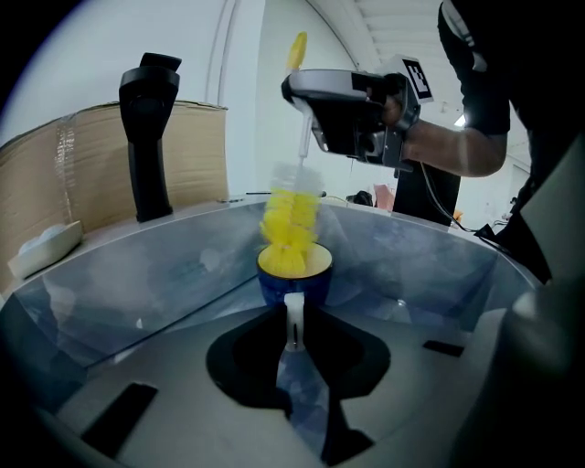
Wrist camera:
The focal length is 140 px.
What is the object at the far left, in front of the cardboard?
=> It is a small white dish-like object.
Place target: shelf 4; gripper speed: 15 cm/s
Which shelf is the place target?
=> Shelf 4.
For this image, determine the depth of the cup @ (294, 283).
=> About 11.2 cm.
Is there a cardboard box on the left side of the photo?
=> Yes, there is.
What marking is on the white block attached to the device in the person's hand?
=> A black-and-white square marker.
